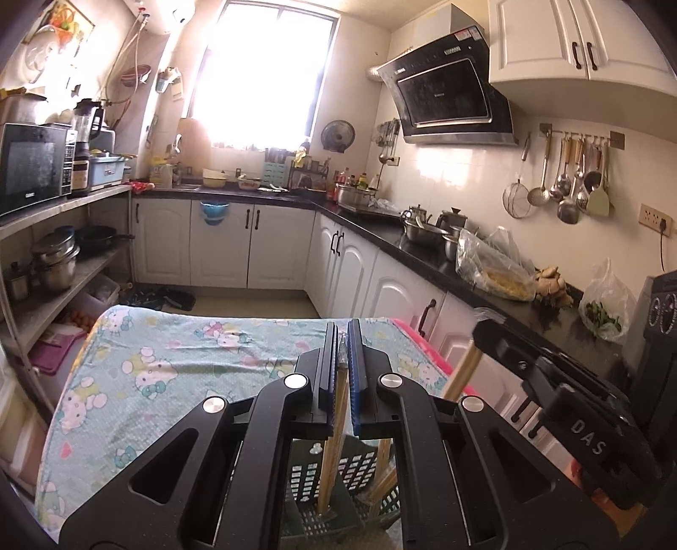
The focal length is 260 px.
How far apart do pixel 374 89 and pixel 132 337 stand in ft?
8.386

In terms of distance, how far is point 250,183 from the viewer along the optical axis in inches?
71.46

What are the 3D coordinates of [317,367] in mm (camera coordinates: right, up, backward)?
(-8, -35, -89)

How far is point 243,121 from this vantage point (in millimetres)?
1842

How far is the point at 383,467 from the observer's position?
0.207m

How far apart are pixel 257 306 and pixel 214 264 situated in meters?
0.403

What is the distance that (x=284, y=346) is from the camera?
52.7 cm

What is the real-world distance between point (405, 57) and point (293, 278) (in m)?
1.638

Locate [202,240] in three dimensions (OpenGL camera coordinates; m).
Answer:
(-0.864, 0.191, -1.505)

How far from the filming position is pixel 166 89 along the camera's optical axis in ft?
4.456

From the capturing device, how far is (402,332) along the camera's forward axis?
676 millimetres

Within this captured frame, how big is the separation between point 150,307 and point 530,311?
5.996 feet

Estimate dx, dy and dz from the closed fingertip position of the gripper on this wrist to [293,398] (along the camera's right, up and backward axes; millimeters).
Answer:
(-14, -5, 57)

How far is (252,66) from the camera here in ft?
5.485

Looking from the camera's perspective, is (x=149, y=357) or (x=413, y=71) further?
(x=413, y=71)

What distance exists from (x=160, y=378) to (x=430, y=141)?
66.91 inches

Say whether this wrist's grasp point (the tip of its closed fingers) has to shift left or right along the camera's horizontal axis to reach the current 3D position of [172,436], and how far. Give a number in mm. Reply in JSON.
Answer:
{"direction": "left", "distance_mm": 45}

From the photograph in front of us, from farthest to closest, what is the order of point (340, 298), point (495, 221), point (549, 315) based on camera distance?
point (340, 298)
point (495, 221)
point (549, 315)

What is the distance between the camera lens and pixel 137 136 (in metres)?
1.255

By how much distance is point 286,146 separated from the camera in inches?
80.37

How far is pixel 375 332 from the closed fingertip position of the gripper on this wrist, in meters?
0.551

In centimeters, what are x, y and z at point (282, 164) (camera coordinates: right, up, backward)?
(-46.6, 87.4, -201.4)

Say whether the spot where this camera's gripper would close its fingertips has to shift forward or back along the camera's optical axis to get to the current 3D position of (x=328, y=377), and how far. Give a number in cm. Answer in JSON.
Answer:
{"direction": "back", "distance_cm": 4.8}

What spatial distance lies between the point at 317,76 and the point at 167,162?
1503 mm

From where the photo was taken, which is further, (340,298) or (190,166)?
(190,166)

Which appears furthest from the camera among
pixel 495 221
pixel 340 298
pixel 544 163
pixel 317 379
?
pixel 340 298

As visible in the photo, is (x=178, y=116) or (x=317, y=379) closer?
(x=317, y=379)
